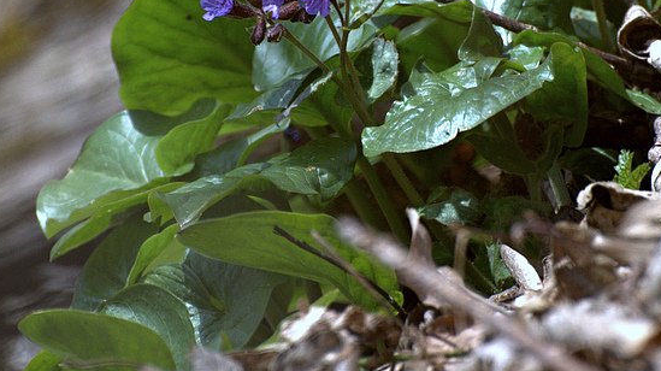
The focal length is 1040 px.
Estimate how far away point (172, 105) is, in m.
0.41
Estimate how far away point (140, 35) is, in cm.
39.5
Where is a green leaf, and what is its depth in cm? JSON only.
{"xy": [288, 254], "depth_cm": 32.2}
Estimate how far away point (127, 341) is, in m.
0.31
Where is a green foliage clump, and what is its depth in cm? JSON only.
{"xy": [382, 94], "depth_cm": 35.1}
